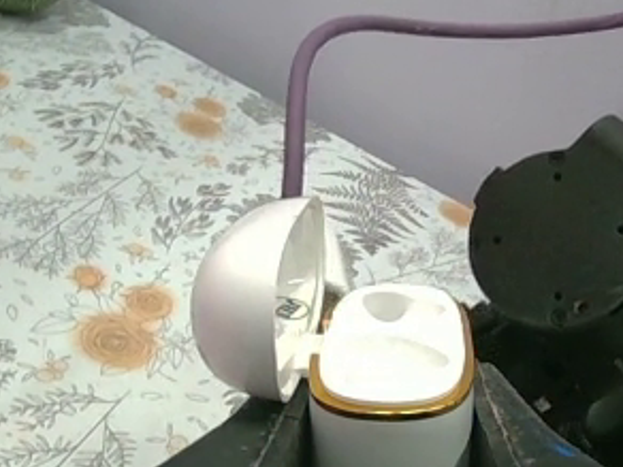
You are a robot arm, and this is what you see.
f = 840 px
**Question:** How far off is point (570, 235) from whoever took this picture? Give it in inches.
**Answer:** 9.4 inches.

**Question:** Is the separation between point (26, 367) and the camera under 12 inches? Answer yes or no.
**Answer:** No.

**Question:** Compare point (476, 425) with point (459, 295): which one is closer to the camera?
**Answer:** Point (476, 425).

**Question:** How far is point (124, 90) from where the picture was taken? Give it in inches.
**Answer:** 28.6 inches.

